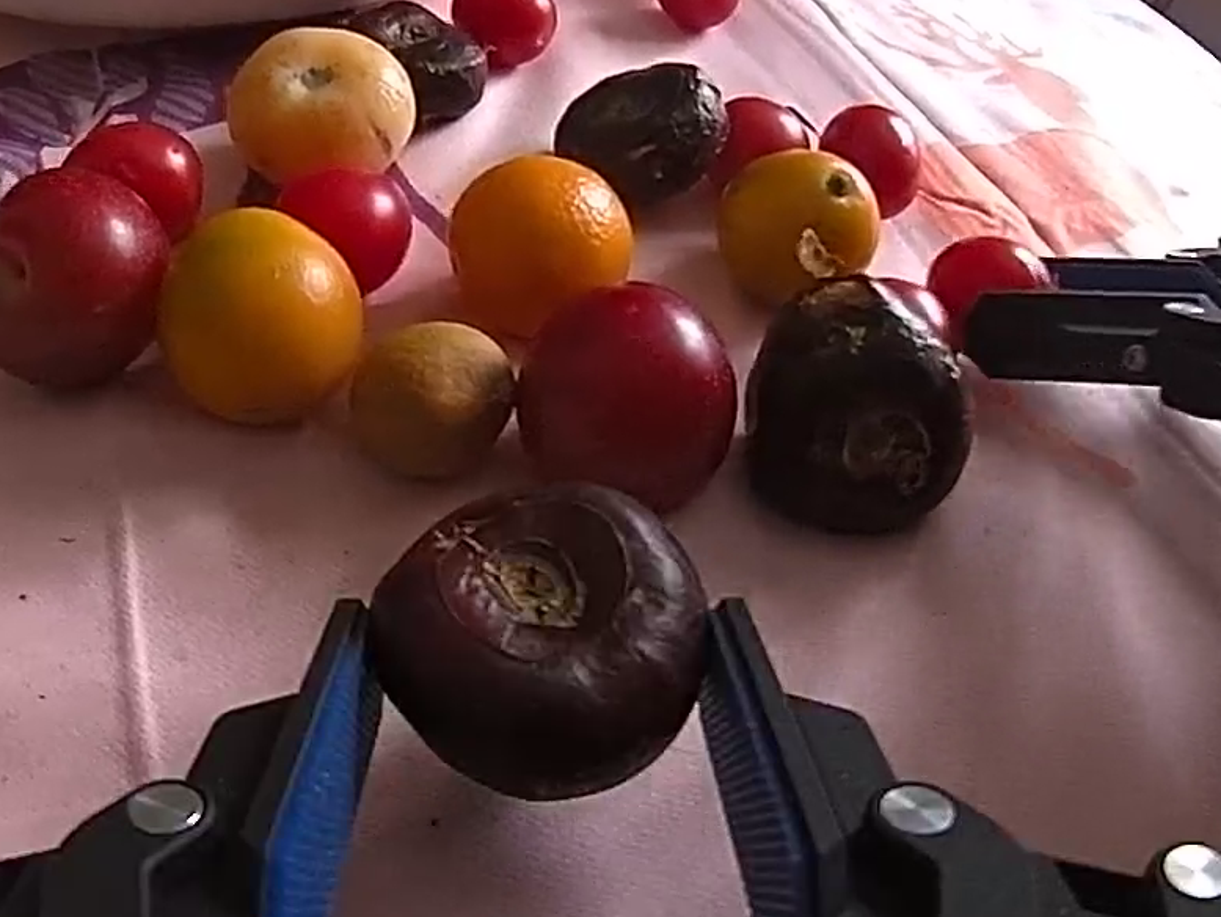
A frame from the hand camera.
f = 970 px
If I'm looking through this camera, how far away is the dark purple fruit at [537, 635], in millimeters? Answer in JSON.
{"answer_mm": 107}
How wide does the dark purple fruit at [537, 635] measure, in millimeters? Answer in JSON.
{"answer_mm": 39}
